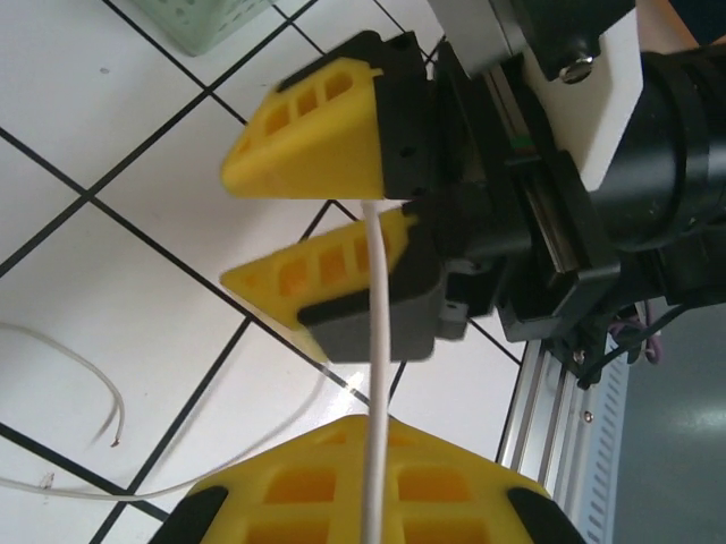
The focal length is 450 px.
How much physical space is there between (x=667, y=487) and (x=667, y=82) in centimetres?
43.9

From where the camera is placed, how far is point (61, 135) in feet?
0.720

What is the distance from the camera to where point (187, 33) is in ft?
0.844

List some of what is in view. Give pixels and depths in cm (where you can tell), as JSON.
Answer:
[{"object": "pale cable", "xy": [377, 374]}, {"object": "worktop", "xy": [103, 272], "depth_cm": 21.3}]

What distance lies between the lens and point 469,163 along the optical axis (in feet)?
0.403

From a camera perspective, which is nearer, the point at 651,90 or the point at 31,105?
the point at 651,90

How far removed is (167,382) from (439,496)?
0.581 ft

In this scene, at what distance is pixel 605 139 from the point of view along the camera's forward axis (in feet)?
0.346

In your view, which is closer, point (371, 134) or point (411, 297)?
point (411, 297)

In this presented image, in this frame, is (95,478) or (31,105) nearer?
(95,478)

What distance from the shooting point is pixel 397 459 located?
0.237ft

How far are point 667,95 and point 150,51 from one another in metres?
0.260

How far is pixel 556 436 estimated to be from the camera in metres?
0.351

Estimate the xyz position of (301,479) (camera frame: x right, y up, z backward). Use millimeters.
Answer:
(-10, -33, -72)

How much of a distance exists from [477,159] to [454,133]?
0.075ft

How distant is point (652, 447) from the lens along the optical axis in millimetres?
427

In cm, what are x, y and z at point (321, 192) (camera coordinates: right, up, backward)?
(-1.5, 3.1, -17.1)

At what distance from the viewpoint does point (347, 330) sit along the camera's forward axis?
4.67 inches
